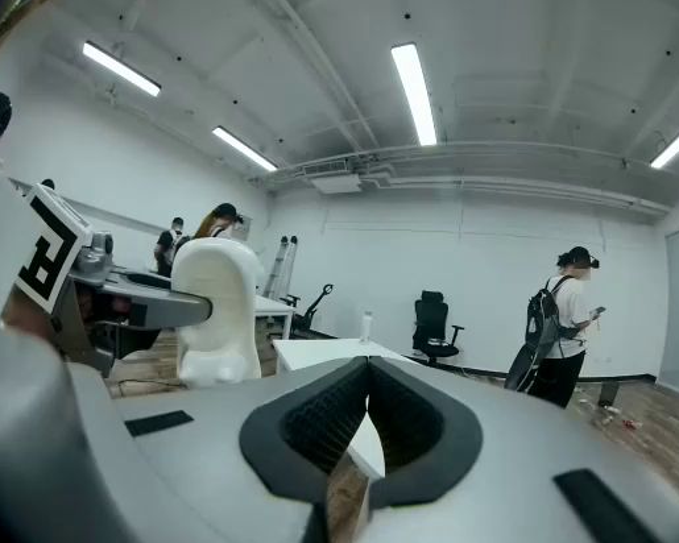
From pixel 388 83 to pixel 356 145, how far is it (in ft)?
3.563

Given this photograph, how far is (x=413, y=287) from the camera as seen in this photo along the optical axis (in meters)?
2.966

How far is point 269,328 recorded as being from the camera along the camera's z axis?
3580mm

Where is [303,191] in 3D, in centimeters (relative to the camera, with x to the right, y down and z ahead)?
(-85.5, -182.1, 441.4)

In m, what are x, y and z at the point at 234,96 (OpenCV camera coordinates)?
(-1.660, -2.499, 2.217)

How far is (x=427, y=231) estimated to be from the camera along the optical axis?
296.0 centimetres

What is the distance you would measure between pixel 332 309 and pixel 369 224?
5.466ft

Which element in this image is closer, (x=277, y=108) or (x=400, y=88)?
(x=400, y=88)

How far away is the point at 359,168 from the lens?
3.115 m

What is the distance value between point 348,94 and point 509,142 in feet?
6.820

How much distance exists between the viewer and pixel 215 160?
3534 millimetres

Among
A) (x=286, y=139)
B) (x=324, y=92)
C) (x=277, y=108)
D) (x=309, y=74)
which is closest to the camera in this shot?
(x=309, y=74)

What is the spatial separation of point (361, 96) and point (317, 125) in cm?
88.4

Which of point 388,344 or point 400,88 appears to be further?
point 388,344

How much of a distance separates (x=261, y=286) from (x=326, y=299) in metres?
1.638

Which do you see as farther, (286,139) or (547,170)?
(286,139)

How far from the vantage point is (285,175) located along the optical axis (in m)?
3.858

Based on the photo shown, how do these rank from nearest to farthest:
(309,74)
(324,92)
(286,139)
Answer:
1. (309,74)
2. (324,92)
3. (286,139)

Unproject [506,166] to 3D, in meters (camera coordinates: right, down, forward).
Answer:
(2.583, -1.642, 2.216)

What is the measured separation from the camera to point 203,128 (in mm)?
2758

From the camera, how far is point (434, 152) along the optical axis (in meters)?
2.524

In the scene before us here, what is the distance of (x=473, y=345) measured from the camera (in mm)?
2413

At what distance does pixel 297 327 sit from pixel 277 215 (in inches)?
114.29
